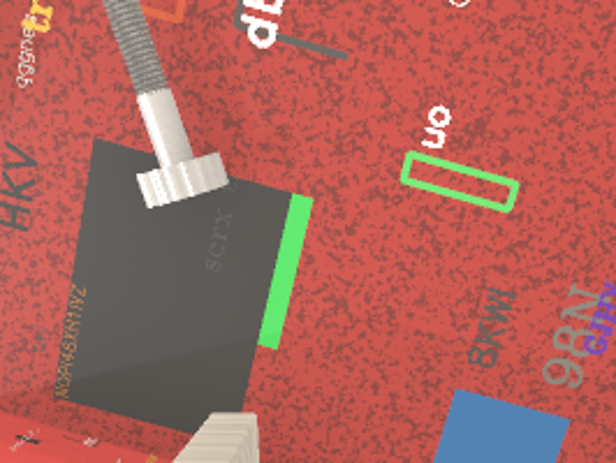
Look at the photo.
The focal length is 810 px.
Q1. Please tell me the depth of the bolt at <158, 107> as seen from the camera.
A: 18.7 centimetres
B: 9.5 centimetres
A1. A

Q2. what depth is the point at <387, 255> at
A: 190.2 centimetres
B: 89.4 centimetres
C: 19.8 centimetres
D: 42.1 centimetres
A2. C

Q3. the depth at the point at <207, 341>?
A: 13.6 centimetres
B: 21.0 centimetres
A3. B

